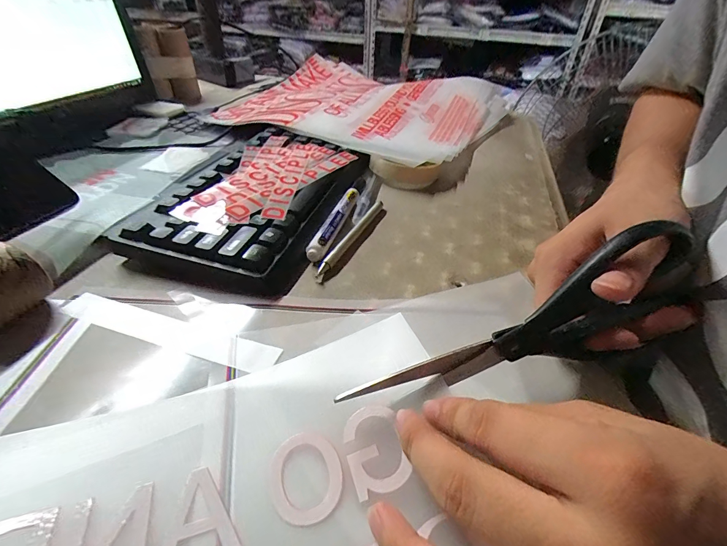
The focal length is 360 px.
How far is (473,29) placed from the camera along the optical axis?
2148 millimetres

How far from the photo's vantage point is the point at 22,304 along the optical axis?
220mm

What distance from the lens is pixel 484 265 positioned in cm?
29.6

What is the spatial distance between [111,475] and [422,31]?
2626mm

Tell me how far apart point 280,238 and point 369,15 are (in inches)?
107.46

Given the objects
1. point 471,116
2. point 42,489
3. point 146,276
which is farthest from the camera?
point 471,116

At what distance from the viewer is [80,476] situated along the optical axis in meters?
0.156

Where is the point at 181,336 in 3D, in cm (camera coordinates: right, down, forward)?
(-11.8, 4.1, 23.1)

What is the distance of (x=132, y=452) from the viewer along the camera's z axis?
0.547 feet

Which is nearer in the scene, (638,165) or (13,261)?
(13,261)

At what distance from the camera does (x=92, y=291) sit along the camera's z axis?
254 millimetres

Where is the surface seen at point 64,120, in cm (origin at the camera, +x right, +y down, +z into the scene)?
(-33.5, -17.0, 40.0)

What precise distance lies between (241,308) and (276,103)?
1.355ft

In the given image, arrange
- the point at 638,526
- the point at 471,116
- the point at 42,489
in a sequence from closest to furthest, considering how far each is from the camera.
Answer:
the point at 638,526
the point at 42,489
the point at 471,116

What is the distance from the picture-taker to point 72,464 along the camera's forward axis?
161 mm

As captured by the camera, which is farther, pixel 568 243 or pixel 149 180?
pixel 149 180

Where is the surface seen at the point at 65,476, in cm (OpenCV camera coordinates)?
(-13.0, 8.9, 15.6)

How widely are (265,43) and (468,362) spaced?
273.9 centimetres

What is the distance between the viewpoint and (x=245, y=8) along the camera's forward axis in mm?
2065

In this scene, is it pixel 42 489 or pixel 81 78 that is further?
pixel 81 78

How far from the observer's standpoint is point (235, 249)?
26.2 cm

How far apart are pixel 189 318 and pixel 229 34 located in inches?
99.68

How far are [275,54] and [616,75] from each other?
81.47 inches
